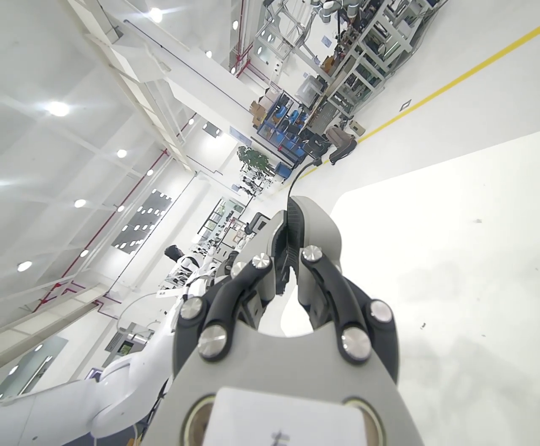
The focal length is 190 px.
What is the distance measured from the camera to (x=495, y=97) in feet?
4.139

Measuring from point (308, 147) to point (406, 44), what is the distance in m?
2.148

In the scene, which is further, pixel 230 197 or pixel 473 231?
pixel 230 197

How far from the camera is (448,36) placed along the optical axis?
7.316 feet

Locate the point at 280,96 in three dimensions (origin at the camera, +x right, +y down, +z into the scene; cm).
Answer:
(-13.4, -275.1, 460.3)

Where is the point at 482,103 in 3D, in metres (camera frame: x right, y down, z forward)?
(1.383, -0.739, 1.321)

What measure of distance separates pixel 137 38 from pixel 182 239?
221.05 inches

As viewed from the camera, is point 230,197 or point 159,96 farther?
point 230,197

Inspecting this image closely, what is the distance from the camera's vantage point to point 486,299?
0.270m

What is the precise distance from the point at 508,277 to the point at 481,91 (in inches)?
73.10

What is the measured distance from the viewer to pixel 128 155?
6.139 metres

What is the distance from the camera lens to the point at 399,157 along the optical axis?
1.764m

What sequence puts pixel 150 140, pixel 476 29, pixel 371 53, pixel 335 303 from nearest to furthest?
pixel 335 303 → pixel 476 29 → pixel 371 53 → pixel 150 140

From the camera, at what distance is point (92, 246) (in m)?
6.113

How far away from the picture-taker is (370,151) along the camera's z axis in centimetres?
232.7

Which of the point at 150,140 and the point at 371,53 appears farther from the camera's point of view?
the point at 150,140

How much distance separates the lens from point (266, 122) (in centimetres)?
469.4

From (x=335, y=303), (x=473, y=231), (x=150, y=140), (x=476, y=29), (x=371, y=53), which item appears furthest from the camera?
(x=150, y=140)

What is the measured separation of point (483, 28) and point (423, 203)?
2.614 meters

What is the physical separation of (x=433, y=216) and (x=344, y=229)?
28.5 centimetres

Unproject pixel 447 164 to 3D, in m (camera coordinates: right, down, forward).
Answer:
(0.391, -0.106, 0.455)

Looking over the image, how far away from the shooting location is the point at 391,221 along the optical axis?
0.505 metres

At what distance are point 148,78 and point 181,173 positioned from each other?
3449 millimetres
